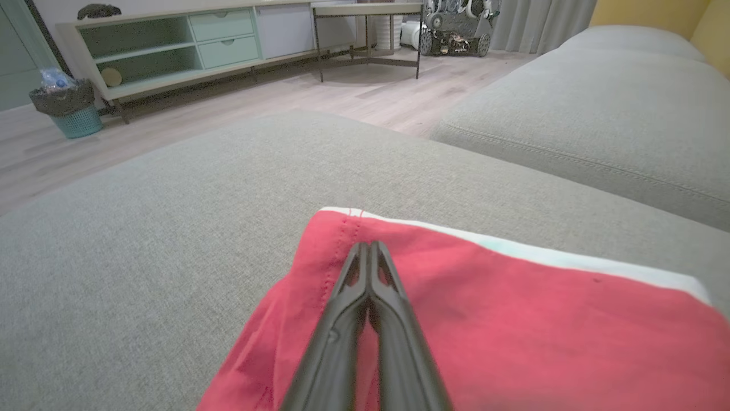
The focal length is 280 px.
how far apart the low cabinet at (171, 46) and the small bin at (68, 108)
62.6 centimeters

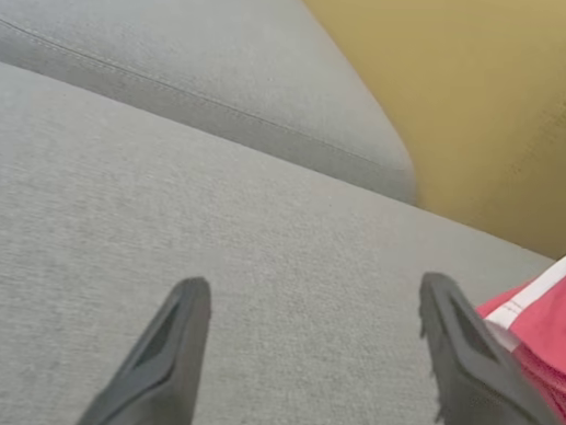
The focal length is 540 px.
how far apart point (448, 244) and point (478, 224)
30.1 centimeters

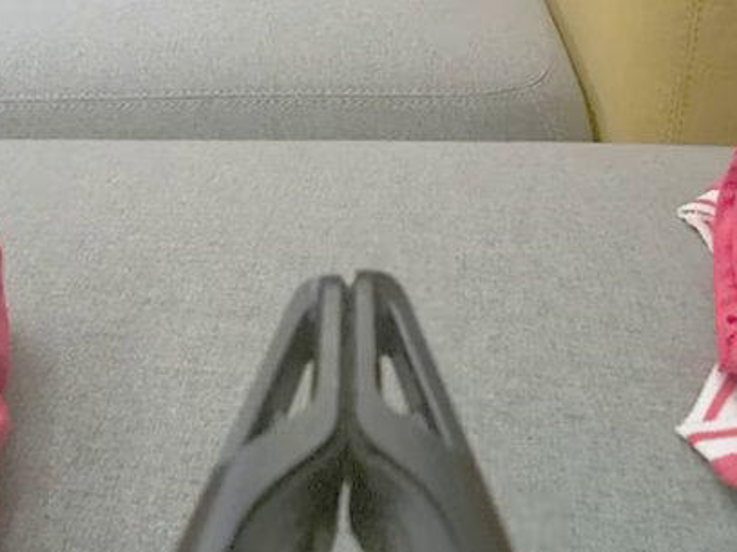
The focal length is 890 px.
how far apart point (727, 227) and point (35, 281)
24.5 centimeters

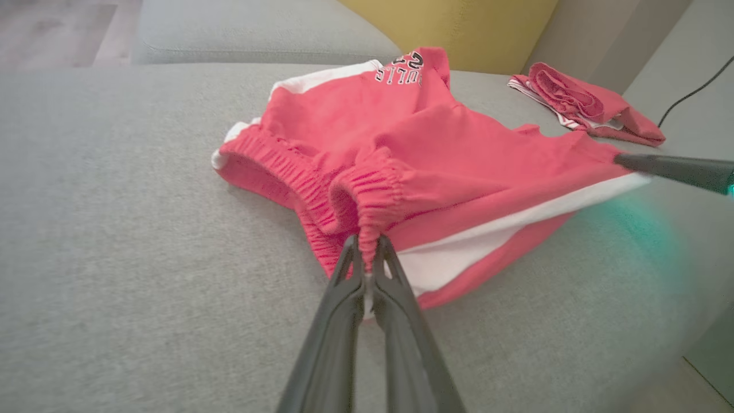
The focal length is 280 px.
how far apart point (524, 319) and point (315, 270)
13.9 centimeters

